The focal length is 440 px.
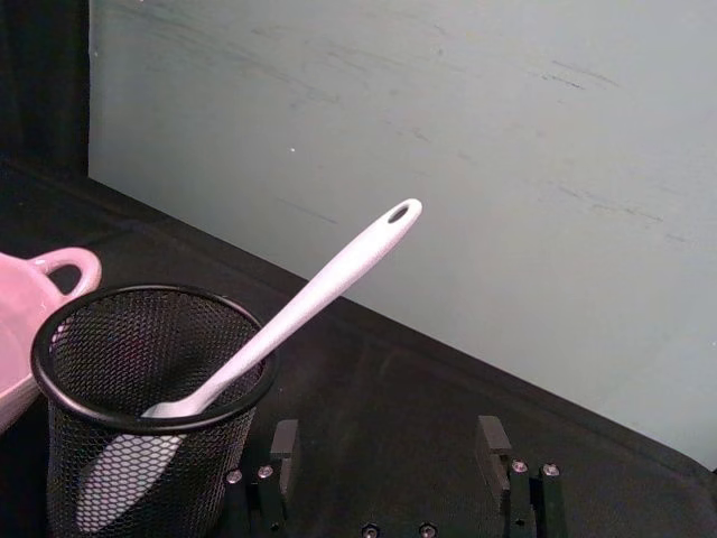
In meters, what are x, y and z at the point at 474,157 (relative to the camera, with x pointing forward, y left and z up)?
(0.654, -0.173, 0.167)

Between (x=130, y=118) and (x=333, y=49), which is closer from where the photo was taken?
(x=333, y=49)

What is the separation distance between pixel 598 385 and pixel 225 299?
71.2 cm

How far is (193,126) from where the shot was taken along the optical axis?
0.776m

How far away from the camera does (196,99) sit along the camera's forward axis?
2.478 ft

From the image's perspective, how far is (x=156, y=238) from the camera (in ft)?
1.402

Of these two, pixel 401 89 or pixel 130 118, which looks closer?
pixel 401 89

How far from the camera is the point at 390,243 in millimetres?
181

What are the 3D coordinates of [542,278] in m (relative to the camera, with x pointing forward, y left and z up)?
(0.689, -0.290, -0.014)

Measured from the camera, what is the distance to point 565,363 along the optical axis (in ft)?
2.391

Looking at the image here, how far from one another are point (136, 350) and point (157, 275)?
189 millimetres

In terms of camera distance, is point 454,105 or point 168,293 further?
point 454,105

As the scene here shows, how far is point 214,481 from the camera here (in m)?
0.186

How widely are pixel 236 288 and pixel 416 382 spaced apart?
0.585ft

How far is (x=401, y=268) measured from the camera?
2.477 feet

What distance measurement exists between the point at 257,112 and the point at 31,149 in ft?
1.431

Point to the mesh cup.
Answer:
(147,415)

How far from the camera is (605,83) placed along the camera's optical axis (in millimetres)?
572
